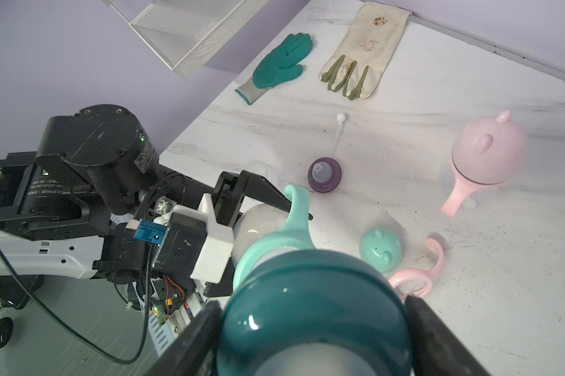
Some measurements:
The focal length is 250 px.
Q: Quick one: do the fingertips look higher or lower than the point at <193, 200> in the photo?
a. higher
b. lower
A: b.
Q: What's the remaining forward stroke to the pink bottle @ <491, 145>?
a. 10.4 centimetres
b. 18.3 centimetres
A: b.
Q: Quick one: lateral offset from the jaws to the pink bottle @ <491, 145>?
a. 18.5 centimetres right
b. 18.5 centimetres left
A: a.
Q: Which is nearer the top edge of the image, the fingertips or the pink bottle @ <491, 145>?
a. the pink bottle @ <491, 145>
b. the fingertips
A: a.
